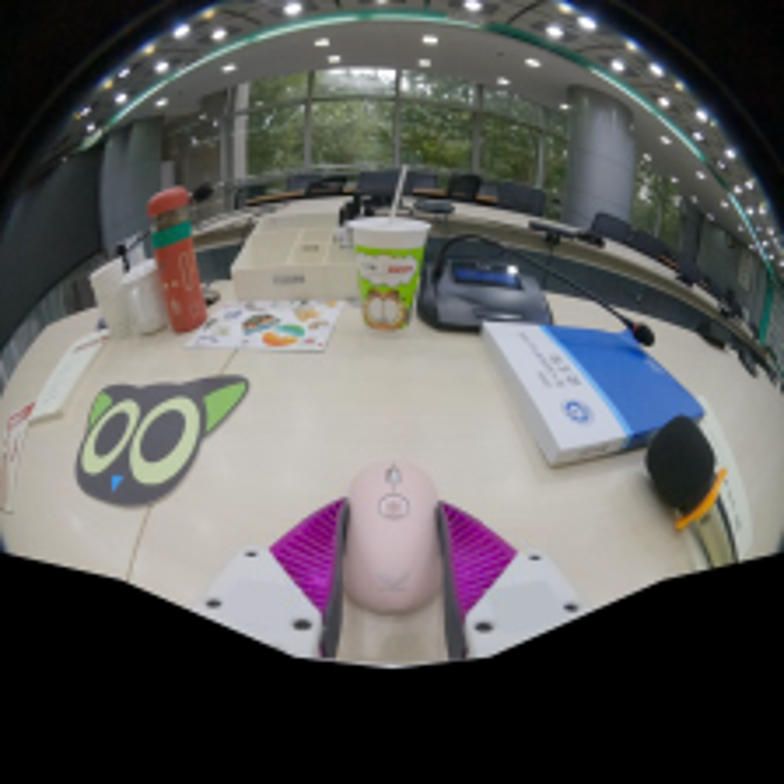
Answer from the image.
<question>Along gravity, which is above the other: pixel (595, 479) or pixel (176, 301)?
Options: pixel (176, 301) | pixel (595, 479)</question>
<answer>pixel (176, 301)</answer>
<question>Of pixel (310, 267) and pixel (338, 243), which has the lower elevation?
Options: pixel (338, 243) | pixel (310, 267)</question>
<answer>pixel (310, 267)</answer>
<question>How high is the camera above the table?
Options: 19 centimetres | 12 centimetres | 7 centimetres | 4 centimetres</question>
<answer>19 centimetres</answer>
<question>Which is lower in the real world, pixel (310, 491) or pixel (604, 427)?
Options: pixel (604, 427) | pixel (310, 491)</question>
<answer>pixel (310, 491)</answer>
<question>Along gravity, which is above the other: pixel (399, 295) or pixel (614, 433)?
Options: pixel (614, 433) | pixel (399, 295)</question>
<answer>pixel (399, 295)</answer>
